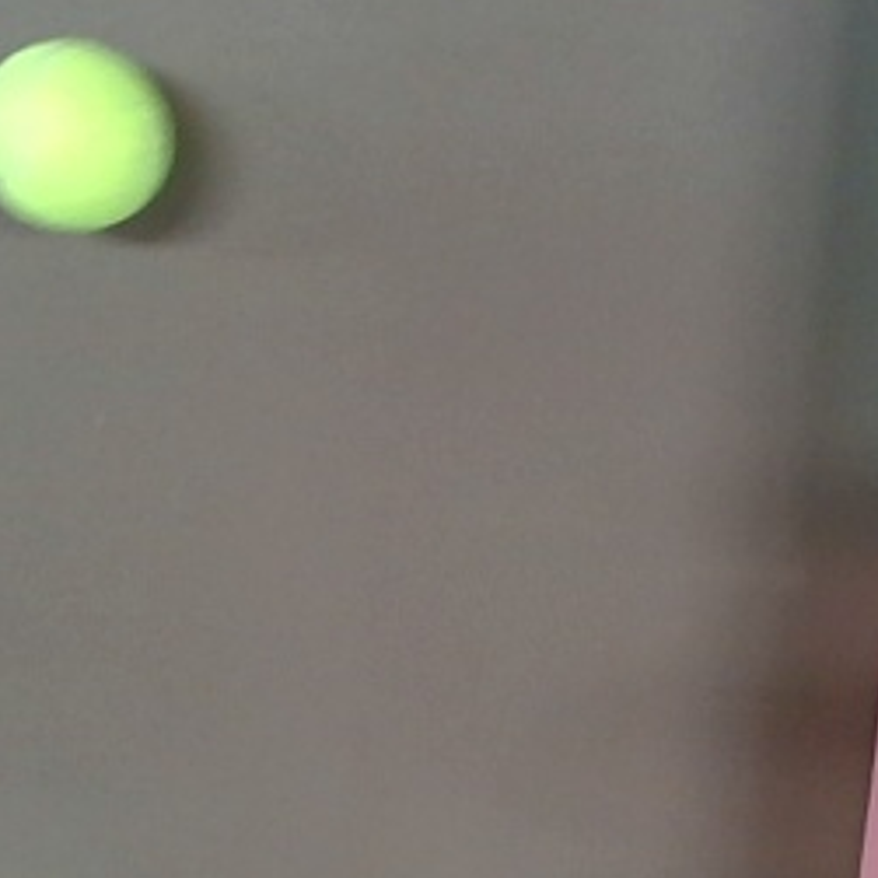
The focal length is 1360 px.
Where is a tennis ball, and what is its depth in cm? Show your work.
Location: (68, 117)
Edges: (1, 204), (137, 68)
Size in the image = √((137 - 1)² + (204 - 68)²) = 192 px
Real size ≈ 7.1 cm
Depth = focal length × real size / size in the image = 1360 × 7.1 / 192 = 50.3 cm
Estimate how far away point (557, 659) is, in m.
0.608
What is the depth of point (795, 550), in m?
0.597
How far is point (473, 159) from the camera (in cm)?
53.9
